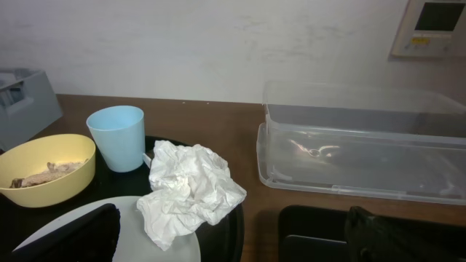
Of the napkin near <196, 195> and the light-blue cup, the fingertips are closer to the napkin.
Relative to the gripper's fingertips, the round black tray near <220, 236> is positioned 1.2 cm left, 14.9 cm down and 12.0 cm forward.
The left/right gap between the gripper fingers and the yellow bowl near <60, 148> measures 26.5 cm left.
